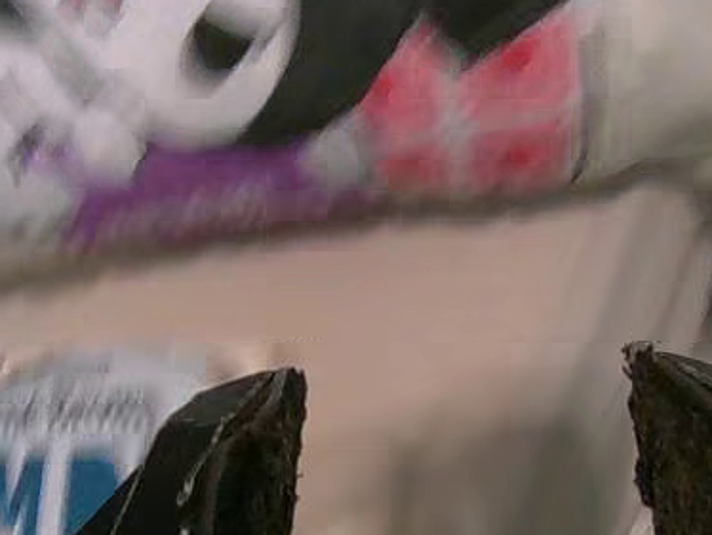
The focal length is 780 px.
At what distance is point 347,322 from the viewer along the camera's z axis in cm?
27.1

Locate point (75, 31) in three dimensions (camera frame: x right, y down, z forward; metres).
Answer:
(-0.072, -0.060, 0.207)

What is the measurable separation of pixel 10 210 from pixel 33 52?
4.5cm

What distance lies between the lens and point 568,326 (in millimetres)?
260

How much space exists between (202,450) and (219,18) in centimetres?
14.7

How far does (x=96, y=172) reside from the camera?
0.216m

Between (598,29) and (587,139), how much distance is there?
0.031m

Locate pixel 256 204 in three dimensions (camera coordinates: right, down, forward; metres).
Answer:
(-0.028, -0.017, 0.224)

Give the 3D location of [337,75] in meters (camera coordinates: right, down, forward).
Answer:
(-0.004, -0.048, 0.198)

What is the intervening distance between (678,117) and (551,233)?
6.6cm

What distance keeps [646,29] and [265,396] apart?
0.479ft

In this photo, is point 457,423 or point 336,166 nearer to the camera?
point 336,166

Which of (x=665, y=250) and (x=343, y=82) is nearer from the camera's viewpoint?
(x=343, y=82)

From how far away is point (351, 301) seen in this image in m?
0.273

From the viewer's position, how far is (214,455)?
0.076m

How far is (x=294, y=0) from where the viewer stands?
7.71 inches

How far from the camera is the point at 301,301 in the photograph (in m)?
0.277

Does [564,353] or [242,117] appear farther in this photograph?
[564,353]

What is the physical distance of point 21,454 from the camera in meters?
0.289

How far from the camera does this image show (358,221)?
28.0 centimetres

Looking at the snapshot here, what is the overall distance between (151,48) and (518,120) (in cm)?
9.6
